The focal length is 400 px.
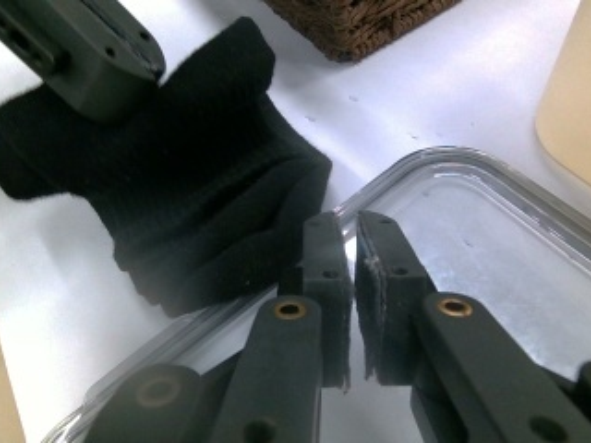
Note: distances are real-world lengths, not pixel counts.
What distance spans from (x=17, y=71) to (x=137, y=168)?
17.8 centimetres

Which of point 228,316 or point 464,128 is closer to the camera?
point 228,316

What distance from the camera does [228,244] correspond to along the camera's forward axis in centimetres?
13.1

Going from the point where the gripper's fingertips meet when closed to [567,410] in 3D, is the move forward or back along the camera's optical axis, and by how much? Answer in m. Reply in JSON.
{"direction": "back", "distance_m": 0.070}

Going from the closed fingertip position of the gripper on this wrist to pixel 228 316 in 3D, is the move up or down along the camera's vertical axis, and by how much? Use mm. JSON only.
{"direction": "down", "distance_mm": 26}

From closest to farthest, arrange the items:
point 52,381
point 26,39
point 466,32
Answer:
point 26,39 < point 52,381 < point 466,32

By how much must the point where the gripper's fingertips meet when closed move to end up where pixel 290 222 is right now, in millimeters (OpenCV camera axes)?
(-15, -6, 26)

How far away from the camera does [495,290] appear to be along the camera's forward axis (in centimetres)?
13.2

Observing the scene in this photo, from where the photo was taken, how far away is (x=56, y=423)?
13.5cm

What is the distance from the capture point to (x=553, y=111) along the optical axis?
14.7 cm

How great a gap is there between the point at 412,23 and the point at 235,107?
4.88 inches

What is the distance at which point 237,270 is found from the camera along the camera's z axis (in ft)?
0.422

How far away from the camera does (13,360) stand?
150mm

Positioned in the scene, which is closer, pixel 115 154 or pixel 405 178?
pixel 115 154

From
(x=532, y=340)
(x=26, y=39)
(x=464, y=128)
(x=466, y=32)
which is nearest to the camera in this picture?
(x=26, y=39)

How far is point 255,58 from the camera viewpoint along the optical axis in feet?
0.399

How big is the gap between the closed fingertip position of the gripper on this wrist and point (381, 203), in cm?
4.9

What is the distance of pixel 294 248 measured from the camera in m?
0.136

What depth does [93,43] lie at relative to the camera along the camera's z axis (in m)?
0.099

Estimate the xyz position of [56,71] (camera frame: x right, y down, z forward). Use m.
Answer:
(-0.060, -0.038, 0.102)

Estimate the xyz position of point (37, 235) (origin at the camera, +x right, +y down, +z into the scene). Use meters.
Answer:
(-0.111, 0.006, 0.177)

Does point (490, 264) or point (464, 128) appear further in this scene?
point (464, 128)

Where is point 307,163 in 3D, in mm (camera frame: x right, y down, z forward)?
(5, -21, 148)

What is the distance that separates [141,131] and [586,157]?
0.493 ft

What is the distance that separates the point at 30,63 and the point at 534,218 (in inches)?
6.39

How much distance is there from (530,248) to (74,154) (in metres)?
0.149

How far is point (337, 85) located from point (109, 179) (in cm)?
11.6
